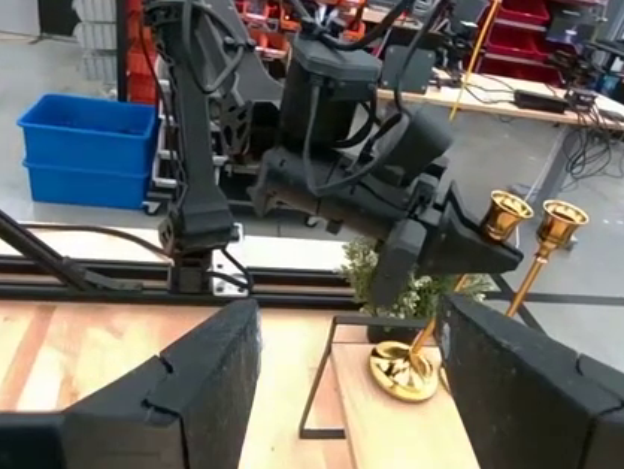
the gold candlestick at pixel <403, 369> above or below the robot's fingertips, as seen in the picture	Below.
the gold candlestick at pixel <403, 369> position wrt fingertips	3.3 inches to the right, then 8.9 inches down, then 11.2 inches forward.
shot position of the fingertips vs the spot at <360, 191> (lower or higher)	Lower.
